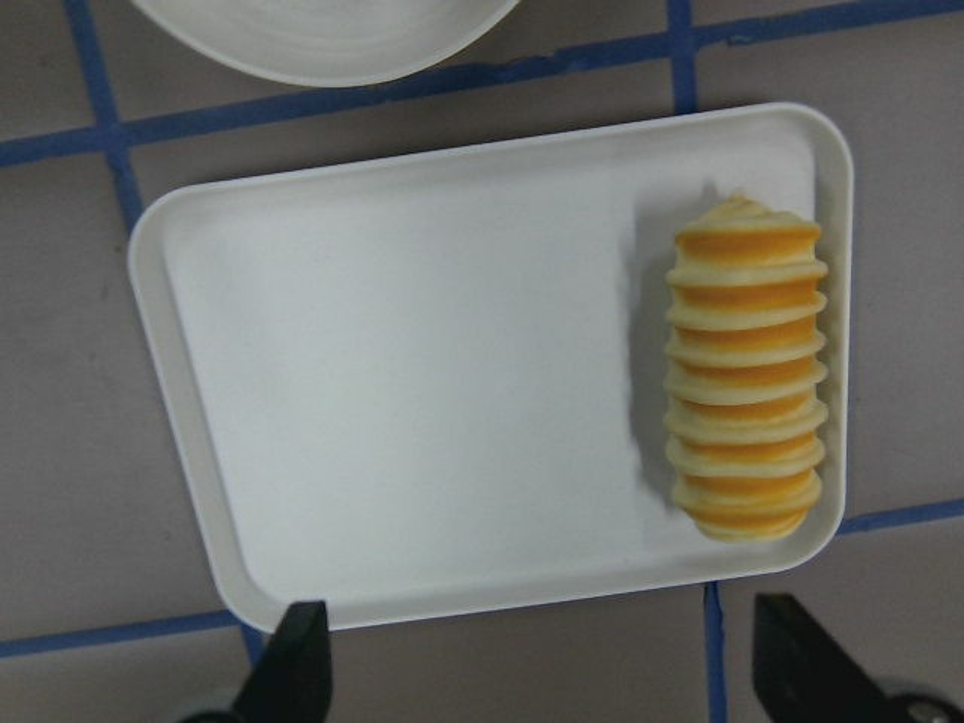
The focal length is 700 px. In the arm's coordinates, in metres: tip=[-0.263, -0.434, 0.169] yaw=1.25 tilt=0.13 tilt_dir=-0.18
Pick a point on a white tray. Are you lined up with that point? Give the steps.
White tray: at (408, 392)
Where the gripper would land: (503, 396)
Offset right in the image ≈ -0.044 m
Offset up in the image ≈ 0.003 m
Image right, in the arm's axes = (cos(yaw), sin(yaw)) = (cos(1.25), sin(1.25)) = (0.315, 0.949)
Image up, in the arm's axes = (-sin(yaw), cos(yaw)) = (-0.949, 0.315)
Move = offset right × image right + offset up × image up = -0.044 × (0.315, 0.949) + 0.003 × (-0.949, 0.315) = (-0.017, -0.041) m
New position = tip + move = (-0.263, -0.434) + (-0.017, -0.041) = (-0.280, -0.475) m
Length of the move = √((-0.017)² + (-0.041)²) = 0.044 m
Lined up (within 0.02 m)? 0.044 ≥ 0.02, so no
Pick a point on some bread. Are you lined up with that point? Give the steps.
Bread: at (746, 369)
Where the gripper would land: (503, 396)
Offset right in the image ≈ 0.096 m
Offset up in the image ≈ 0.020 m
Image right, in the arm's axes = (cos(yaw), sin(yaw)) = (cos(1.25), sin(1.25)) = (0.315, 0.949)
Image up, in the arm's axes = (-sin(yaw), cos(yaw)) = (-0.949, 0.315)
Move = offset right × image right + offset up × image up = 0.096 × (0.315, 0.949) + 0.020 × (-0.949, 0.315) = (0.011, 0.097) m
New position = tip + move = (-0.263, -0.434) + (0.011, 0.097) = (-0.252, -0.337) m
Length of the move = √(0.011² + 0.097²) = 0.098 m
Lined up (within 0.02 m)? 0.098 ≥ 0.02, so no
